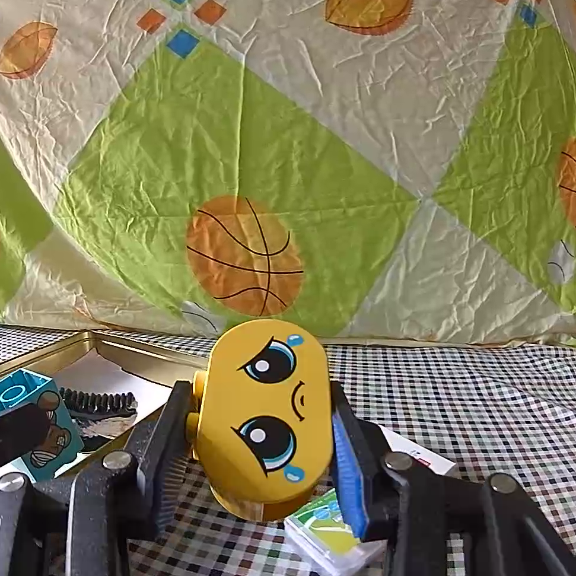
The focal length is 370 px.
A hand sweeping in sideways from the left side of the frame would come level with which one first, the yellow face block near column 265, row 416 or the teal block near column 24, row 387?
the teal block
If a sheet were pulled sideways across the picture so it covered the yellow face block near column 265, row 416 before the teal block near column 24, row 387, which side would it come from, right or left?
right
